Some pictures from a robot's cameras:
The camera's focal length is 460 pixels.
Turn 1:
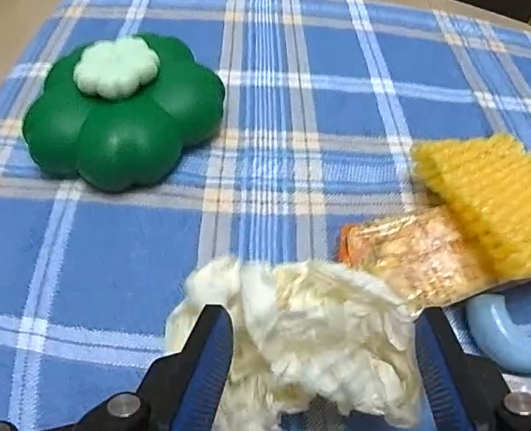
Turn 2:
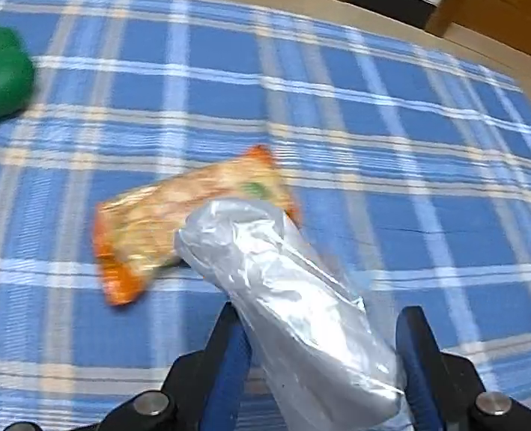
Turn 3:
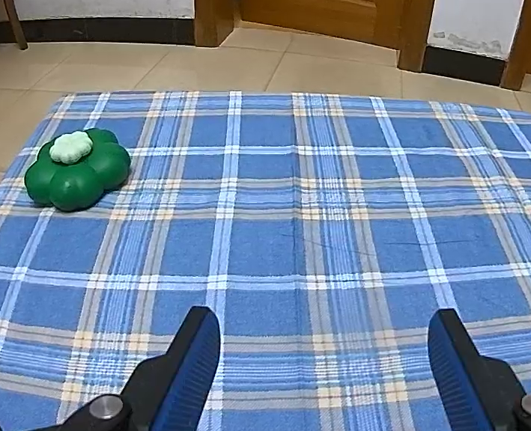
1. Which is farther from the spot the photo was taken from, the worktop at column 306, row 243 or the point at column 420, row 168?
The point at column 420, row 168
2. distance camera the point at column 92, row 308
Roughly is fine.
29 cm
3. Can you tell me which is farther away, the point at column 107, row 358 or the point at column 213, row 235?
The point at column 213, row 235
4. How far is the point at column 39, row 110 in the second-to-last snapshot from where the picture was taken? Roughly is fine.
24 cm
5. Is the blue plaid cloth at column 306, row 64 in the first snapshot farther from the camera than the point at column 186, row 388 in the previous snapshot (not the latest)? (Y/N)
Y
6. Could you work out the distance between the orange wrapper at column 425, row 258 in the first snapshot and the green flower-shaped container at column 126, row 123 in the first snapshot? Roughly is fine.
13 cm
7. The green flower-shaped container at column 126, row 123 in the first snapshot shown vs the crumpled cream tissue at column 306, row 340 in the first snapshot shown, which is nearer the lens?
The crumpled cream tissue
